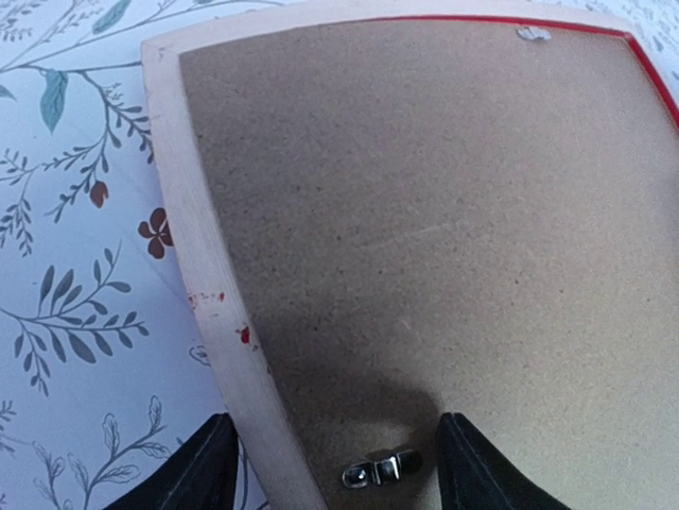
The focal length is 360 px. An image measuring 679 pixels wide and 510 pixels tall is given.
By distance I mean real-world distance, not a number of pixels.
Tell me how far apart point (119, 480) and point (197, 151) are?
0.12m

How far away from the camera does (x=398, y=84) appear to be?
121 mm

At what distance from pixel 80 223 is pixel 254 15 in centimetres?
10.3

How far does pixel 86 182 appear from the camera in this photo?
0.11 meters

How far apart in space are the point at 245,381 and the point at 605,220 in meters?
0.15

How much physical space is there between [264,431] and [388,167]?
0.09 meters

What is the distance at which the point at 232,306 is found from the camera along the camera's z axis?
0.312 feet

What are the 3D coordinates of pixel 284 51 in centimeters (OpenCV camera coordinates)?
(-1.8, -7.1, 11.6)

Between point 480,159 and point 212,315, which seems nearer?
point 212,315

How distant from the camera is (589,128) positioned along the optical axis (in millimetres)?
140

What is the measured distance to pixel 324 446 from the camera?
0.298 ft

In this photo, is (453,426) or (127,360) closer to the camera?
(453,426)

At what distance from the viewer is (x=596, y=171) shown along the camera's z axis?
0.13 m

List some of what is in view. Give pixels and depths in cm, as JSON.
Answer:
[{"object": "small metal clip", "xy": [380, 468], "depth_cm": 9.0}]

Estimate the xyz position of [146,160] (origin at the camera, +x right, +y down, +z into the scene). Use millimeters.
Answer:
(-70, -33, 120)

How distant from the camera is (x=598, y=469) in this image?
0.10m

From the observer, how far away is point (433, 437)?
9.6 centimetres

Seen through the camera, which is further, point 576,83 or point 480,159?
point 576,83
